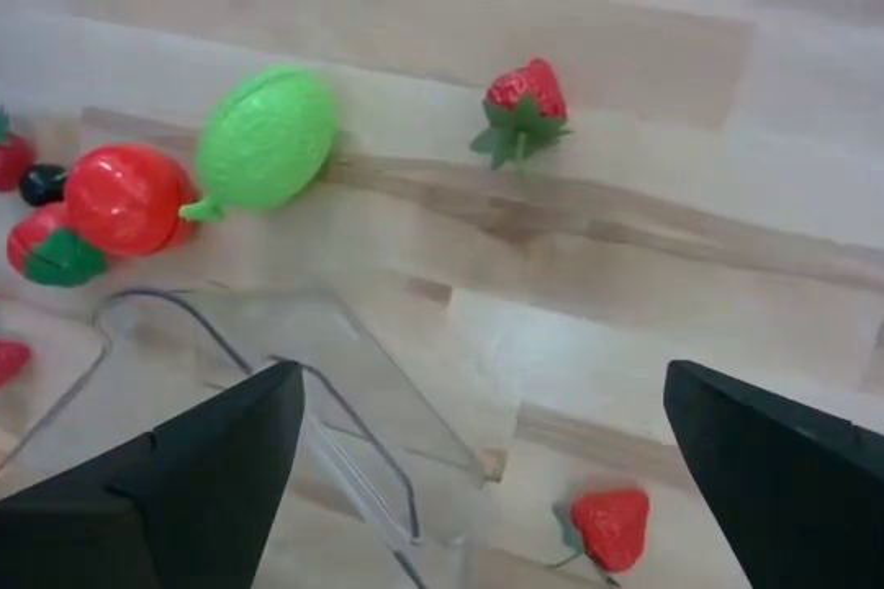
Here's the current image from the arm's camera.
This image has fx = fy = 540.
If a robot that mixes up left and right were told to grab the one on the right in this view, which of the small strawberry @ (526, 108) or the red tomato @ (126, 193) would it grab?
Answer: the red tomato
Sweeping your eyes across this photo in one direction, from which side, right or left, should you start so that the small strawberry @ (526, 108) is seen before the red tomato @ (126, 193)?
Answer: right
